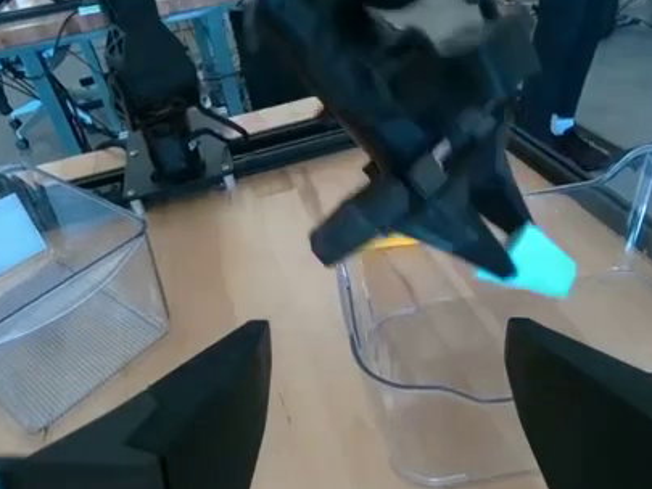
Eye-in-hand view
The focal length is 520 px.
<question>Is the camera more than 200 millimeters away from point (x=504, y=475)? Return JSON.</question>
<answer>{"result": true}</answer>
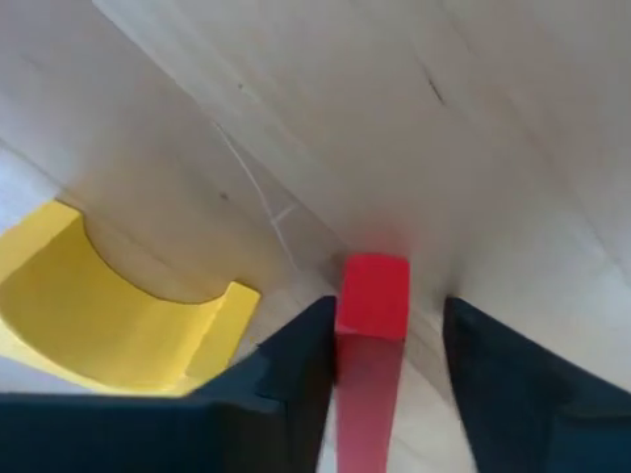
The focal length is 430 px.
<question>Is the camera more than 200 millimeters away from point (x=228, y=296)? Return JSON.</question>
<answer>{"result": false}</answer>
